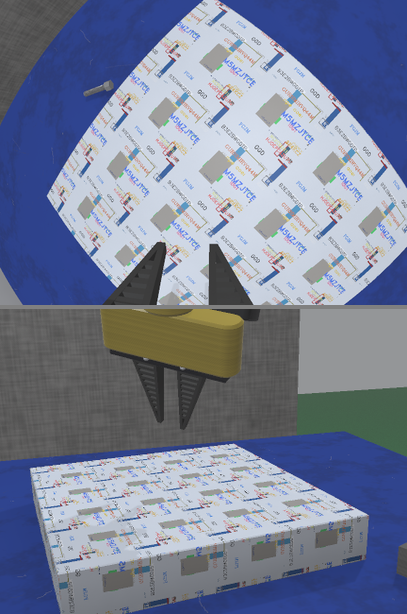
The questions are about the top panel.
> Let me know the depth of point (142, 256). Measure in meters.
Roughly 0.167 m.
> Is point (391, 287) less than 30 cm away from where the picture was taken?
Yes.
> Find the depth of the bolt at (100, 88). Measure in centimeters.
Roughly 21.1 cm.
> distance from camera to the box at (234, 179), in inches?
Roughly 5.9 in.
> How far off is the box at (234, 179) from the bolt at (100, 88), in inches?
Roughly 6.4 in.
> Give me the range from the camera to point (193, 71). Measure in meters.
Roughly 0.155 m.
